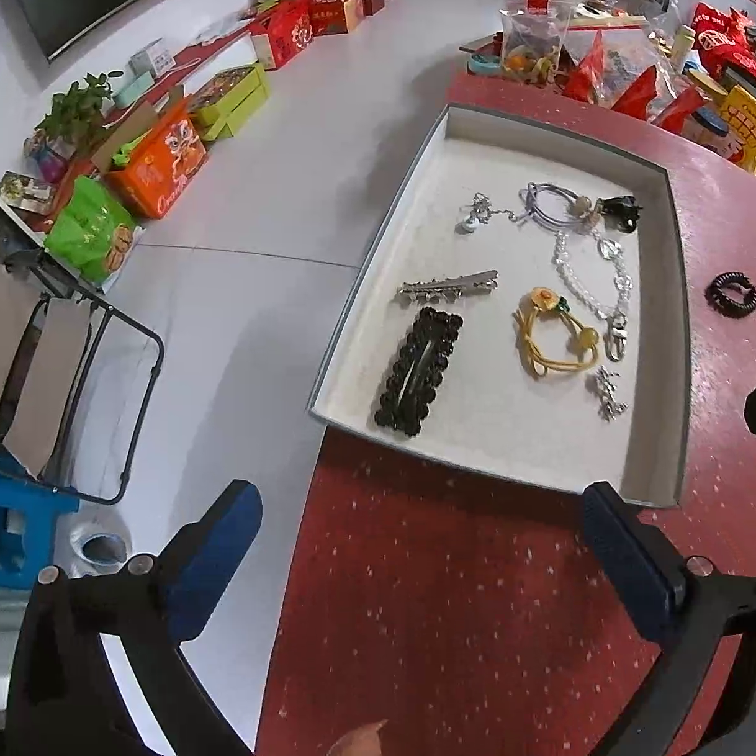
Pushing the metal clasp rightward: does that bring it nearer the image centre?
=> no
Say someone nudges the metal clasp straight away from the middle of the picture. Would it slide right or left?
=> right
